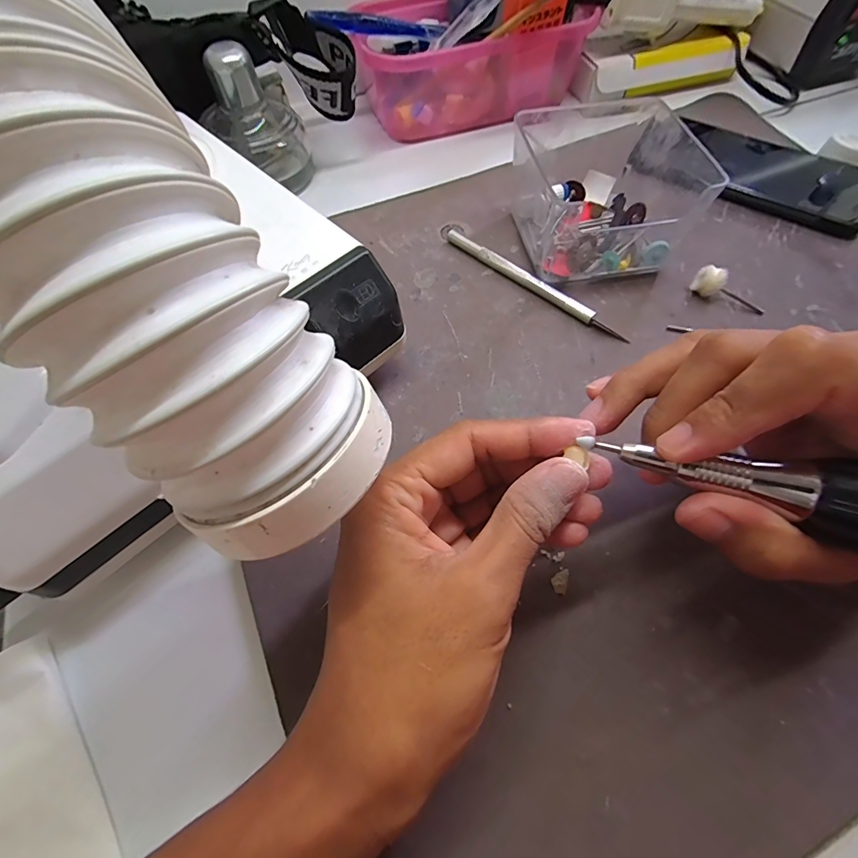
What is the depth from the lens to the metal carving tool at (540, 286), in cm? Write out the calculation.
Edge pixels: (442, 228), (629, 343)
Actual span across the view ≈ 14.1 cm
Apparent span = √((629 - 442)² + (343 - 228)²) = 220 px
Focal length ≈ 420 px
Distance = focal length × actual span / apparent span = 420 × 14.1 / 220 = 26.9 cm
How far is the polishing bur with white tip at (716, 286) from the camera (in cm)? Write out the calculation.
Edge pixels: (688, 287), (763, 310)
Actual span across the view ≈ 4.9 cm
Apparent span = √((763 - 688)² + (310 - 287)²) = 78 px
Distance = focal length × actual span / apparent span = 420 × 4.9 / 78 = 26.4 cm
